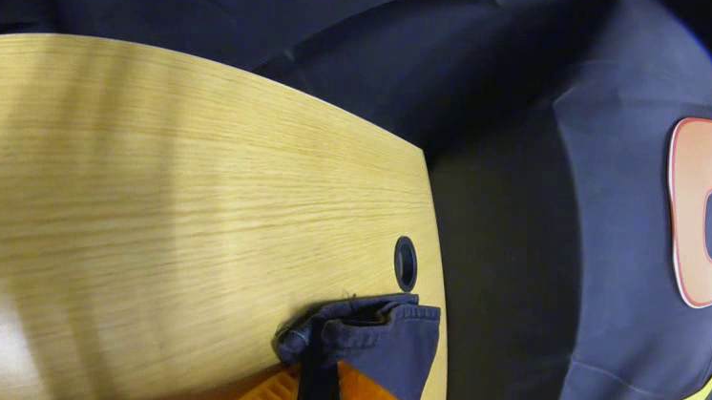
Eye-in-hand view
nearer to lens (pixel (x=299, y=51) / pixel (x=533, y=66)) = pixel (x=533, y=66)
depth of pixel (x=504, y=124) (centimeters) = 35.7
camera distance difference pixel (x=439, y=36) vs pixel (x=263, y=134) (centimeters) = 21.7
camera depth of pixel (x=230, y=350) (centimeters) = 10.9
